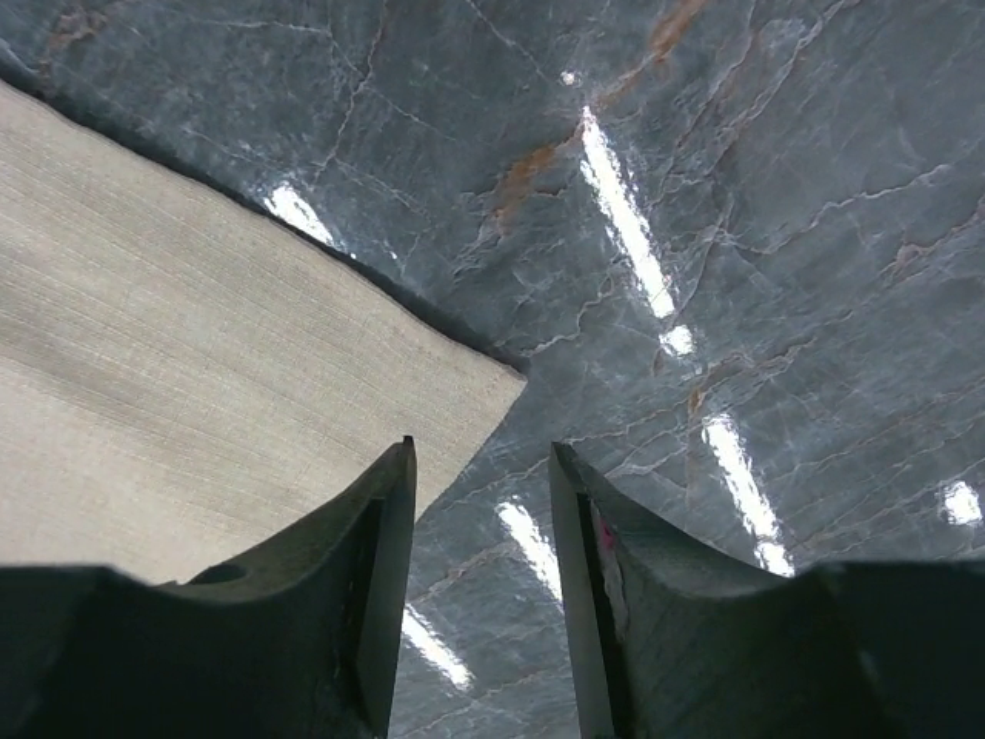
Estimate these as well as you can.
How far apart are the fingertips and the plain beige cloth napkin at 203,376? 9.6 cm.
